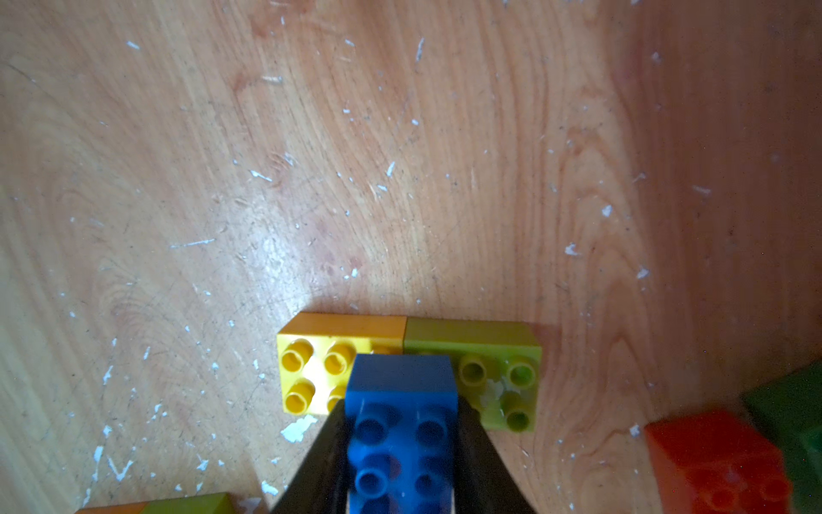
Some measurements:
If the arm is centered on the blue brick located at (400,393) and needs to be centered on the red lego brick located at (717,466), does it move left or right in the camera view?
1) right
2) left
1)
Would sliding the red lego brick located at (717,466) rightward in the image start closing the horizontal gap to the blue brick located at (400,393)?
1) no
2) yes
1)
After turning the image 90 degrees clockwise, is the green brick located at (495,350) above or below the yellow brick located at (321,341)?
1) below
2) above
1)
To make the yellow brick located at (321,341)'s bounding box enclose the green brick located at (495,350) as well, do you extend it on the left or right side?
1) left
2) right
2)
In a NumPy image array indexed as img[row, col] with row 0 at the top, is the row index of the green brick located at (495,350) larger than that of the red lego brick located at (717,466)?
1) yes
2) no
2)
